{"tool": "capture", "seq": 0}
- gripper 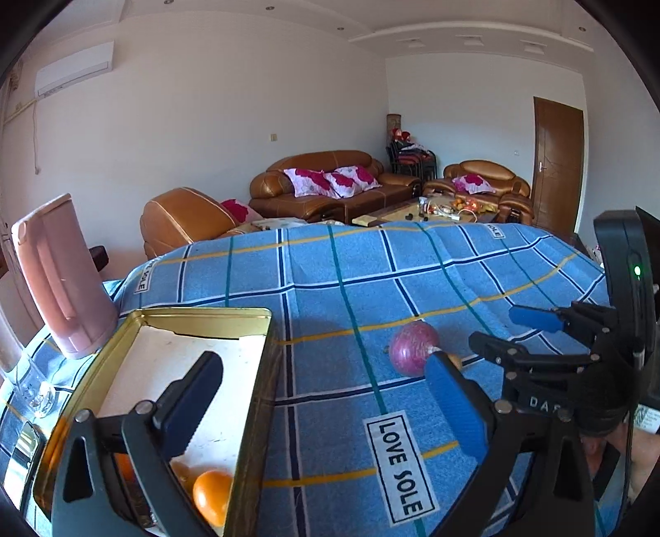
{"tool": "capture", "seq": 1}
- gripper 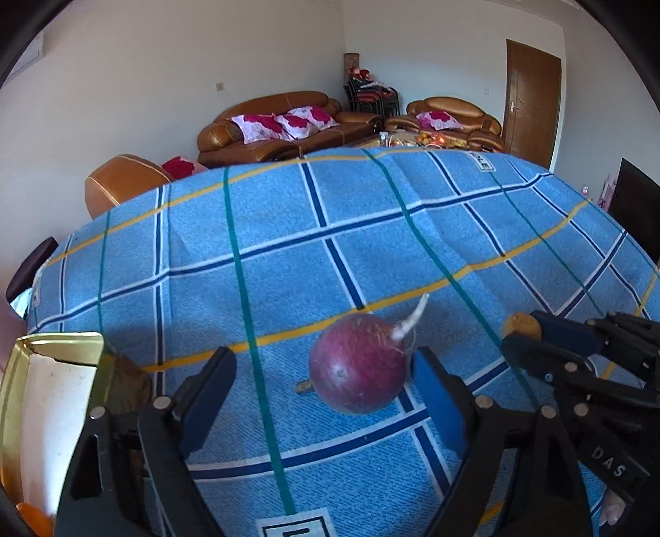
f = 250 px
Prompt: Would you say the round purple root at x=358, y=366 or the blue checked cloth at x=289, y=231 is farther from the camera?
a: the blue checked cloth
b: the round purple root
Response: a

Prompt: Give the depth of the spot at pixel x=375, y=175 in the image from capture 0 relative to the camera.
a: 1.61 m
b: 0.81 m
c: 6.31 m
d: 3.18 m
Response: d

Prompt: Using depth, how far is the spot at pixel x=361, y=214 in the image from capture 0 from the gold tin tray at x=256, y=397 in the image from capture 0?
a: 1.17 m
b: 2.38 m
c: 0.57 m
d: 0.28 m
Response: b

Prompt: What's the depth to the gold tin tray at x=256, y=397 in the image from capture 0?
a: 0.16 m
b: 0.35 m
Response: a

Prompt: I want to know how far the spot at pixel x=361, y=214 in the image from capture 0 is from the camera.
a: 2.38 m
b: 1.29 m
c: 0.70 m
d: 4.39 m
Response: a

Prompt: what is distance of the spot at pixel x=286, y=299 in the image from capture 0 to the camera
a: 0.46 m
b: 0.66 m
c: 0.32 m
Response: c

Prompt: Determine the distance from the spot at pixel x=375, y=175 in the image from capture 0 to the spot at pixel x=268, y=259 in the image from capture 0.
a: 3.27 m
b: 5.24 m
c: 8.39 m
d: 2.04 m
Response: a

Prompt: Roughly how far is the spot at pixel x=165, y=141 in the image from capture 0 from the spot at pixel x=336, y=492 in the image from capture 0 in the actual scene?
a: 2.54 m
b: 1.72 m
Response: a

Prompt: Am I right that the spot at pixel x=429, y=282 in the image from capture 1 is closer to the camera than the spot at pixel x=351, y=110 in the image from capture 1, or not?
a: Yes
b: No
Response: a

